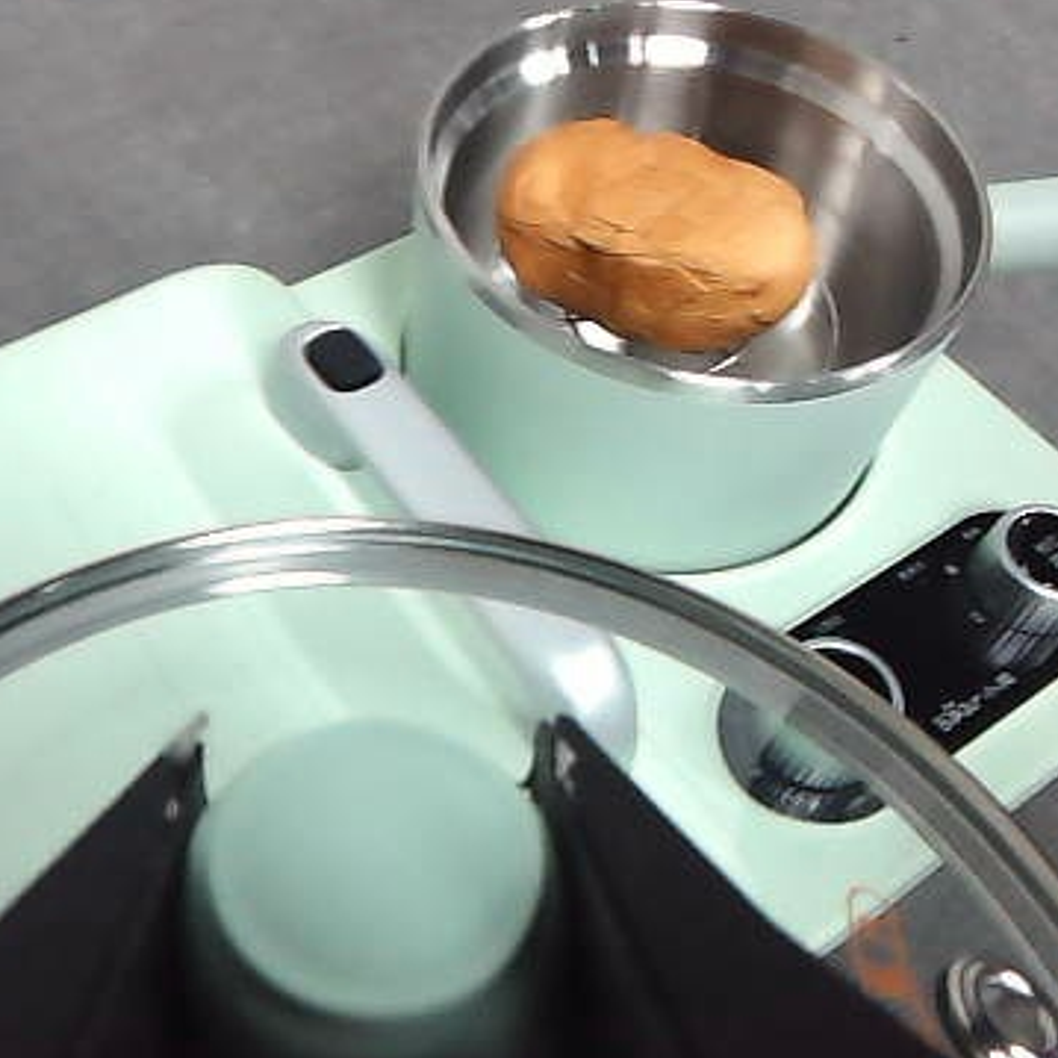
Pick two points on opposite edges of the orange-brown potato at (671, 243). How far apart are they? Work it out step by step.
True span ≈ 9.3 cm
Edge pixels: (498, 186), (811, 290)
Span in pixels = √((811 - 498)² + (290 - 186)²) = 330 px
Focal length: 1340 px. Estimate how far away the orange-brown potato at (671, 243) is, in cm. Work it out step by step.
Distance = focal length × true span / span in pixels = 1340 × 9.3 / 330 = 37.8 cm
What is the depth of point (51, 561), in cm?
35.1
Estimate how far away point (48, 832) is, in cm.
29.3
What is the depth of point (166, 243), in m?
0.54
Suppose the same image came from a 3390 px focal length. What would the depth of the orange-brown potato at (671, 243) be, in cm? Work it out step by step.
Distance = focal length × true span / span in pixels = 3390 × 9.3 / 330 = 95.5 cm
